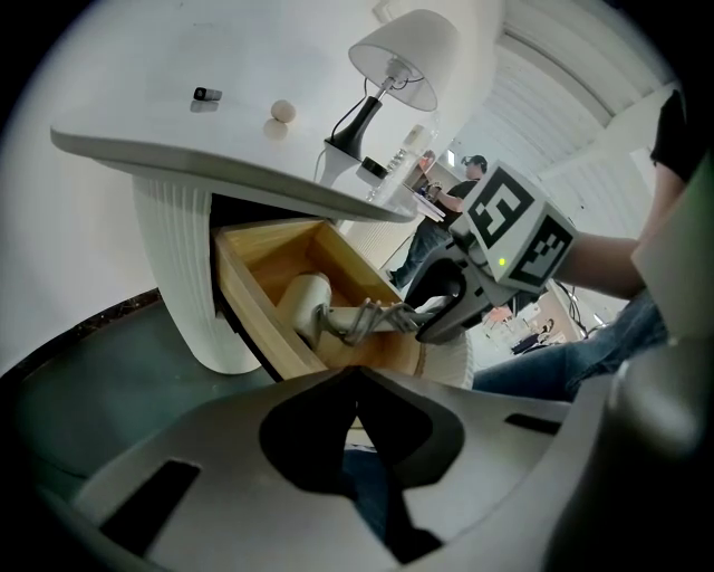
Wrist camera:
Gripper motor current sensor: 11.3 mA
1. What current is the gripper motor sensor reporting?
The gripper motor sensor is reporting 11.3 mA.
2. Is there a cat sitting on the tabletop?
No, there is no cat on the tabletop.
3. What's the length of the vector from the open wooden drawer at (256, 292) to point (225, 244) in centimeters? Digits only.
7.5
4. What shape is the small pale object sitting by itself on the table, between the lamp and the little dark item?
It is round, like a ball.
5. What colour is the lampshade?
The lampshade is white.
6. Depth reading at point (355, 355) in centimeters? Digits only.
28.8
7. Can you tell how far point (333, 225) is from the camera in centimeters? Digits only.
33.7
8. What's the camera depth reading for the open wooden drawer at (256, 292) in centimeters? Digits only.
15.5
